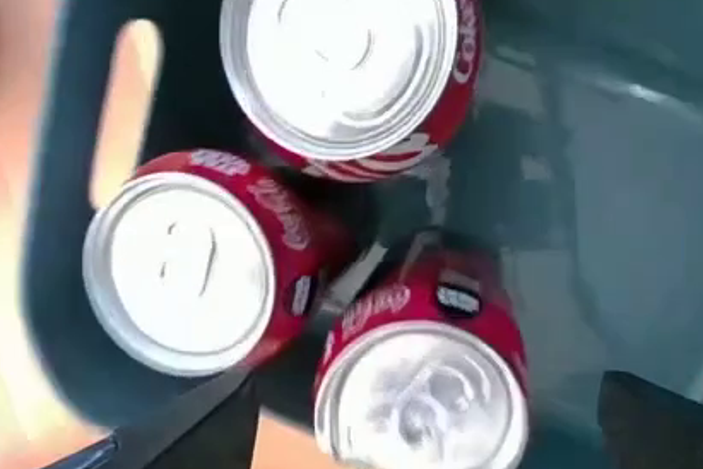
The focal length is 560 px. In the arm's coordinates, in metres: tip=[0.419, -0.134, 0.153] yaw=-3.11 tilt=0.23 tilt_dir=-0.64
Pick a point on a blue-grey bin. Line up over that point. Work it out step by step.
Blue-grey bin: at (664, 192)
Spot straight below the gripper: (423, 352)
Gap right in the picture ~ 0.092 m
Gap up in the picture ~ 0.037 m
Picture right, in the arm's axes = (cos(yaw), sin(yaw)) = (cos(-3.11), sin(-3.11)) = (-1.000, -0.032)
Picture up, in the arm's axes = (-sin(yaw), cos(yaw)) = (0.032, -1.000)
Move = gap right * picture right + gap up * picture up = 0.092 * (-1.000, -0.032) + 0.037 * (0.032, -1.000) = (-0.091, -0.040) m
Goal = tip + move = (0.419, -0.134) + (-0.091, -0.040) = (0.328, -0.174) m
Length of the move = sqrt((-0.091)**2 + (-0.040)**2) = 0.099 m
Lined up before the move (within 0.02 m)? 0.099 >= 0.02, so no
